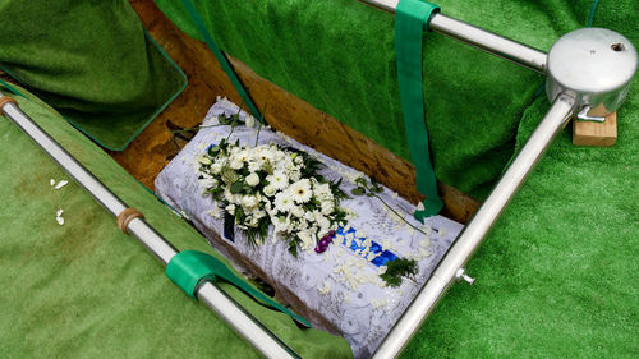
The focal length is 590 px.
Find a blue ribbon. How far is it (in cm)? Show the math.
Location: (373, 248)
Edge pixels: (338, 231), (394, 259)
Size in pixels = √((394 − 338)² + (259 − 231)²) = 63 px
Physical size ≈ 24.5 cm
Depth = focal length × physical size ÷ size in pixels = 590 × 24.5 ÷ 63 = 229.4 cm
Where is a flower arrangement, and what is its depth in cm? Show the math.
Location: (272, 193)
Edge pixels: (198, 159), (344, 224)
Size in pixels = √((344 − 198)² + (224 − 159)²) = 160 px
Physical size ≈ 69.0 cm
Depth = focal length × physical size ÷ size in pixels = 590 × 69.0 ÷ 160 = 254.4 cm
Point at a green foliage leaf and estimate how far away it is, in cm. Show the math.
Location: (399, 271)
Edge pixels: (384, 280), (415, 262)
Size in pixels = √((415 − 384)² + (280 − 262)²) = 36 px
Physical size ≈ 13.8 cm
Depth = focal length × physical size ÷ size in pixels = 590 × 13.8 ÷ 36 = 226.2 cm
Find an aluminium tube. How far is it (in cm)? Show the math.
Location: (476, 228)
Edge pixels: (384, 358), (570, 97)
Size in pixels = √((570 − 384)² + (358 − 97)²) = 320 px
Physical size ≈ 72.9 cm
Depth = focal length × physical size ÷ size in pixels = 590 × 72.9 ÷ 320 = 134.4 cm
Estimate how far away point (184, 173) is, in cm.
282.0
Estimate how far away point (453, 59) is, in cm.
171.9
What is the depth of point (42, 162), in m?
1.93
